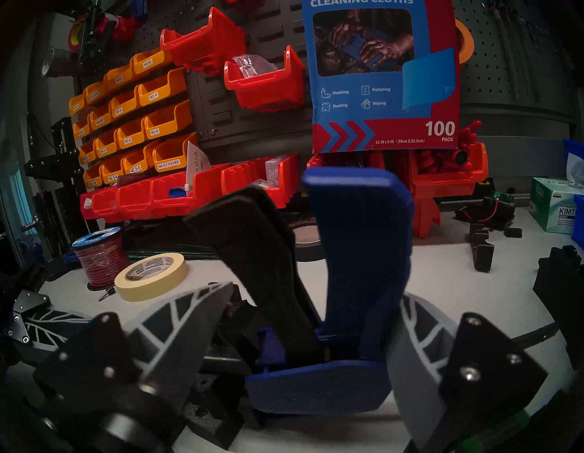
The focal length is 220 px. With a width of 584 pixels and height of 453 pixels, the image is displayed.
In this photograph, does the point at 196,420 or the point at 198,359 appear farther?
the point at 196,420

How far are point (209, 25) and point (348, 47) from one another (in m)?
0.22

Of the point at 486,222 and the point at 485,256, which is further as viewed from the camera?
the point at 486,222

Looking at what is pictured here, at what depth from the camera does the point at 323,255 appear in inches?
13.57

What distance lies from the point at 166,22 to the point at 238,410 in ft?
2.42

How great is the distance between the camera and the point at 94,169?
1.866ft

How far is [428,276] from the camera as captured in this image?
261 millimetres

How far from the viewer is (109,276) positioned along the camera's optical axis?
0.35m

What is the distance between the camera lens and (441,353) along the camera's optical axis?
0.203ft

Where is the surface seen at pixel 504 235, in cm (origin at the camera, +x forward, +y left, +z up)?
(31.2, -36.2, -1.8)

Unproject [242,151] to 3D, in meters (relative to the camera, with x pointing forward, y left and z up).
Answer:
(0.522, 0.107, 0.174)

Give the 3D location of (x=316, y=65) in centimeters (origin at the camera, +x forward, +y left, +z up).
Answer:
(23.9, -3.3, 18.5)

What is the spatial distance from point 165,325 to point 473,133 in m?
0.40

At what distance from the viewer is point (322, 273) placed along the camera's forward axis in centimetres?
30.8

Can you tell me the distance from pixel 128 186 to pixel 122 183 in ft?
0.08

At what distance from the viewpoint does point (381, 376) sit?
0.09 meters

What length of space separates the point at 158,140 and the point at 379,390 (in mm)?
609

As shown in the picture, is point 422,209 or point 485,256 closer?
point 485,256

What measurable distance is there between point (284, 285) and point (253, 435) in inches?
5.07

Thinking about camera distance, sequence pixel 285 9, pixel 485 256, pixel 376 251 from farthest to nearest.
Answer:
pixel 285 9 → pixel 485 256 → pixel 376 251

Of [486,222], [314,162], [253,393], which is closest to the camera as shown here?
[253,393]

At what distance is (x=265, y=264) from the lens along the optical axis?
0.265ft

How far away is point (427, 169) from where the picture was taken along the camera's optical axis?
27.5cm
